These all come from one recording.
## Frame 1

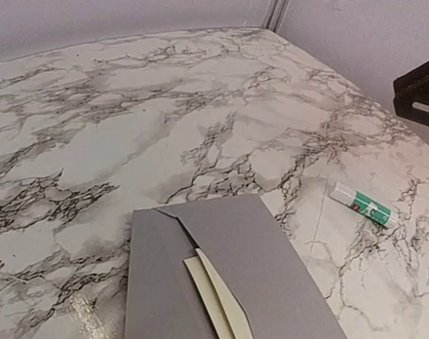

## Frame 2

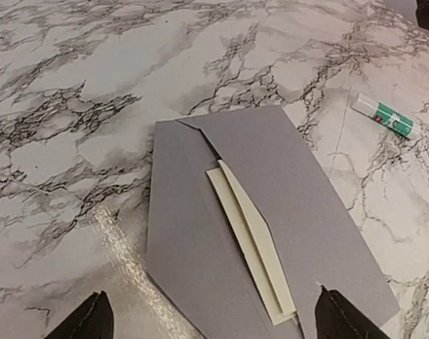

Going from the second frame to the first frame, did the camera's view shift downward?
no
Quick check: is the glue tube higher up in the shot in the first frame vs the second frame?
no
